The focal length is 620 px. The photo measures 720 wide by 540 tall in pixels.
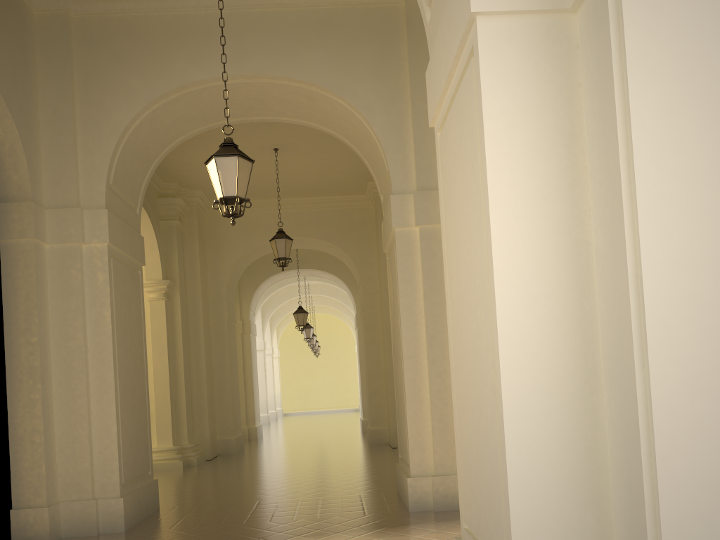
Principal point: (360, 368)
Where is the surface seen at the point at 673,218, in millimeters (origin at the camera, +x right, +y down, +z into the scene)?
(1492, -712, 2926)

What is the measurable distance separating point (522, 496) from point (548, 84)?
2.22 m

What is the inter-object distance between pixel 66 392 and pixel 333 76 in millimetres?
5162

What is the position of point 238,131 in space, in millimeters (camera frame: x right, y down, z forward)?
(-2329, -4527, 11757)

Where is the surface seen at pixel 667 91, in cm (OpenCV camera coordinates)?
(147, -132, 294)

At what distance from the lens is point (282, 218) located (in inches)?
641

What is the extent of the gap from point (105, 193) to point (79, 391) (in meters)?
2.48

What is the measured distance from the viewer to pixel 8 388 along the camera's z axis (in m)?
7.17

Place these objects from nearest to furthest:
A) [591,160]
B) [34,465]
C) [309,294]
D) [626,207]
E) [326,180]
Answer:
[626,207] → [591,160] → [34,465] → [326,180] → [309,294]

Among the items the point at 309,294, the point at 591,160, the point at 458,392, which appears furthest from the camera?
the point at 309,294

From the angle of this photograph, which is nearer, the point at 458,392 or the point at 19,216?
the point at 458,392

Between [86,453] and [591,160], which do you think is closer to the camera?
[591,160]

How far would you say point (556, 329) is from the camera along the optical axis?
3.29 meters

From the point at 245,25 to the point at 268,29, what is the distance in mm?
307

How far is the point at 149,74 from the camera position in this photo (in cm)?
775

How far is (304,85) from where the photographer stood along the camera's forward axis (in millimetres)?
8018

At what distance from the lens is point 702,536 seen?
114 inches

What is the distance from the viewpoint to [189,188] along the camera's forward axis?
48.6 ft

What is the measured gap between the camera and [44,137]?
24.8 ft

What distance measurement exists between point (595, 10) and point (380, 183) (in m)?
5.81

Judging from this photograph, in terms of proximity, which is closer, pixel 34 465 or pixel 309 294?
pixel 34 465

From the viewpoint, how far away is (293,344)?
1686 inches

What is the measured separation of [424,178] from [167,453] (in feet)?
29.7
